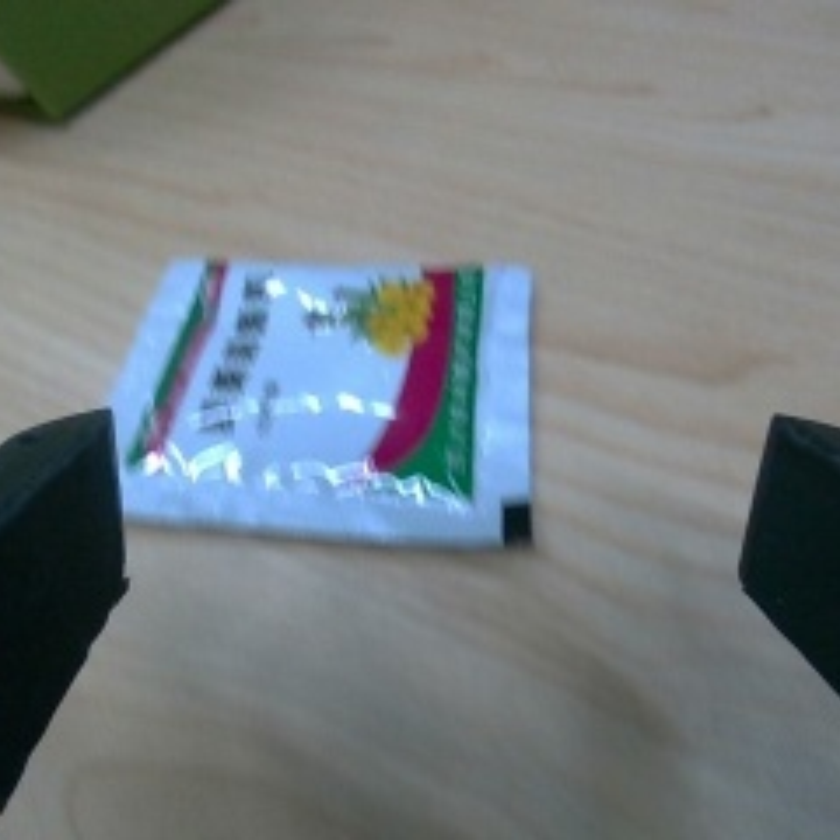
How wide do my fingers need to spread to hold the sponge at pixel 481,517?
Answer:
I don't see a sponge.
